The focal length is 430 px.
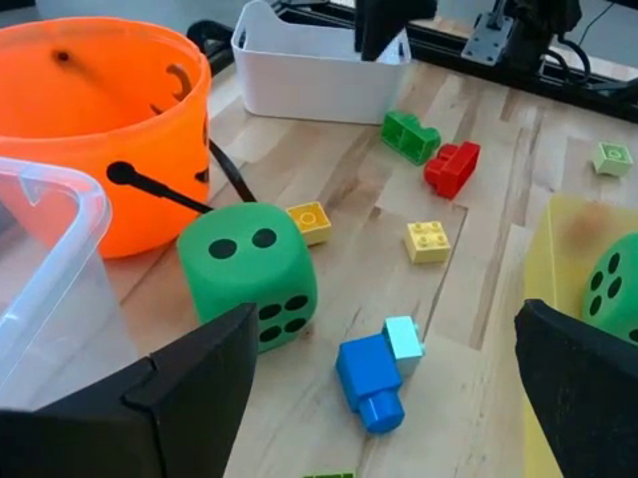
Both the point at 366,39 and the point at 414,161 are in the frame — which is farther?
the point at 414,161

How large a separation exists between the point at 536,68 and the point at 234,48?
41.8 cm

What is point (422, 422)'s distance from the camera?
0.951 feet

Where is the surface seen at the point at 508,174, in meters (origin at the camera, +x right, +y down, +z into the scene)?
(0.213, -0.073, 0.471)

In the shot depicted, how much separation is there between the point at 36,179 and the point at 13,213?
0.041 meters

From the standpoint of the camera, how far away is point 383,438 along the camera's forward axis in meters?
0.282

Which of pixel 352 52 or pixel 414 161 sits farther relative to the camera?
pixel 352 52

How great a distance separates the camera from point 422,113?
21.42 inches

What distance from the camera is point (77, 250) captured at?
7.51 inches

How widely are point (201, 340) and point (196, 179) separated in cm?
28.5

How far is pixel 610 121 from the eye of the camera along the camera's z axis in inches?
21.97

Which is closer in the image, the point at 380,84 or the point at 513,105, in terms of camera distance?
the point at 380,84

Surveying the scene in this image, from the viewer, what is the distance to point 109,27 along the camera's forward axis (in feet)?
1.205

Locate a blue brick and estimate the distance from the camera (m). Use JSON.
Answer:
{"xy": [372, 375], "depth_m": 0.278}

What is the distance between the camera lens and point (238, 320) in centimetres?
9.3

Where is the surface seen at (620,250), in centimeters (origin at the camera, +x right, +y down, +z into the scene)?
(23.3, 0.9, 31.7)

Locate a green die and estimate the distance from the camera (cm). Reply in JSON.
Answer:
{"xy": [249, 276], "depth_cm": 26.5}

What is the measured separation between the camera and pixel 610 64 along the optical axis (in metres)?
0.658

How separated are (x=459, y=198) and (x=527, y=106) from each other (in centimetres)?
23.2
